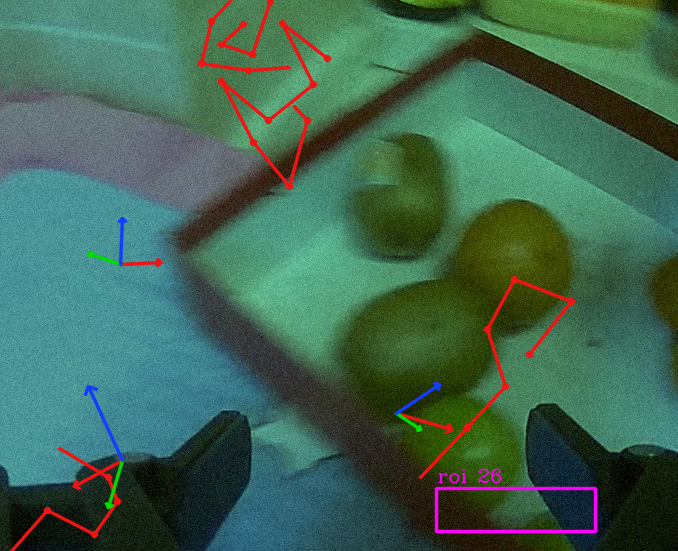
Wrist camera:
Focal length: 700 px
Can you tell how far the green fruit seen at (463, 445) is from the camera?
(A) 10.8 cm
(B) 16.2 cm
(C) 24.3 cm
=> (C)
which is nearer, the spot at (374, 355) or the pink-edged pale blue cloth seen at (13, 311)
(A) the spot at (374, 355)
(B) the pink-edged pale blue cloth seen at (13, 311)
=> (A)
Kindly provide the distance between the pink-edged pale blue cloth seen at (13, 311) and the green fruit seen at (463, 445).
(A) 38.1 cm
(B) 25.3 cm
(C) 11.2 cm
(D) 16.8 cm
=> (B)
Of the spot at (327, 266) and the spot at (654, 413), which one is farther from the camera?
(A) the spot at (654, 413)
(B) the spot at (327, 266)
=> (B)
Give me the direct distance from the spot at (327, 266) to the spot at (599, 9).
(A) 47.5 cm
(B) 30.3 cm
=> (B)
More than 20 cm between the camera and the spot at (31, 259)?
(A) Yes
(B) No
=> (A)
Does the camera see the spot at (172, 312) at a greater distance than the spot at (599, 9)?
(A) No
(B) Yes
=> (A)
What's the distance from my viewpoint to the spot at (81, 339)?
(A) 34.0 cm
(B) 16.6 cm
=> (A)
